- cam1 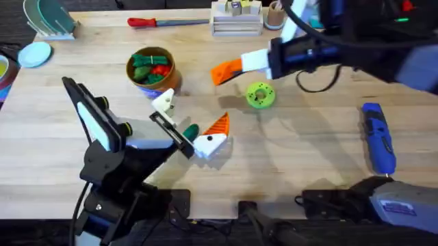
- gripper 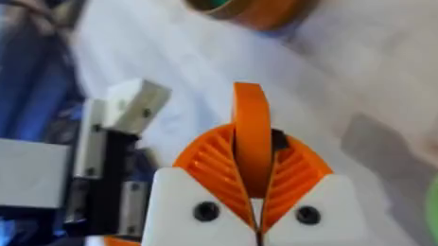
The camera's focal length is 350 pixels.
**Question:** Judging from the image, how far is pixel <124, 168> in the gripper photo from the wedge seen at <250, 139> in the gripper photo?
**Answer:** around 0.182 m

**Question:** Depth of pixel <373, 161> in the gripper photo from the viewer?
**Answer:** around 0.312 m

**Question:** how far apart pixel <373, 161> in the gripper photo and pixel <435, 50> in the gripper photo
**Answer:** around 0.112 m

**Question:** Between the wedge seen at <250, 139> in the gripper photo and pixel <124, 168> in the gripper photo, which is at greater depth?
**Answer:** pixel <124, 168> in the gripper photo

